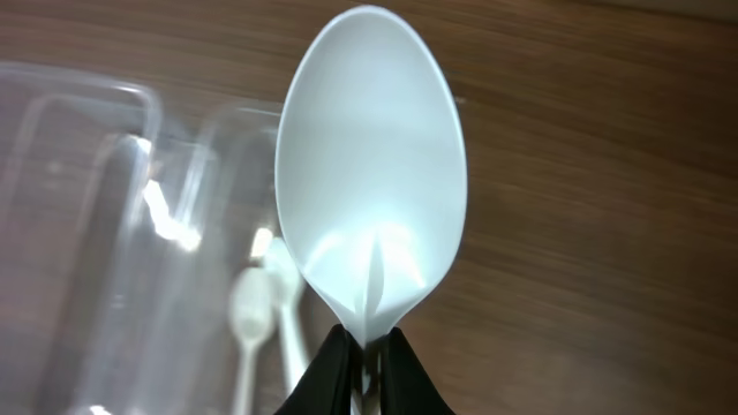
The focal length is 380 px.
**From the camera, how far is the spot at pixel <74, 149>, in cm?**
The depth is 33.6 cm.

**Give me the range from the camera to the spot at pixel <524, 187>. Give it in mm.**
300 mm from the camera.

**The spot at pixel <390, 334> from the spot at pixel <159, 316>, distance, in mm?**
I get 295 mm.

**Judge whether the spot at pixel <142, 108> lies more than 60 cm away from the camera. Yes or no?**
no

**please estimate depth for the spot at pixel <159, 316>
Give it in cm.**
About 31.1 cm.

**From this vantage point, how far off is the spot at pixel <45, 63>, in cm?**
Around 34.9 cm.

